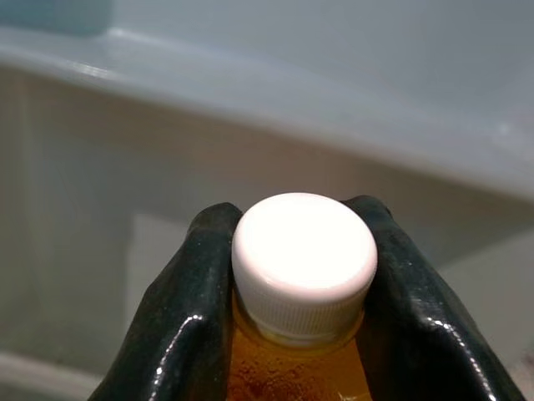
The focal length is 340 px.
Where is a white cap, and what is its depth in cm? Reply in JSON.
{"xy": [304, 251], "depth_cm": 6.4}
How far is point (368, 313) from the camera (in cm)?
6.8
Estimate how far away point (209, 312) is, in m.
0.057
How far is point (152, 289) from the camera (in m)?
0.065
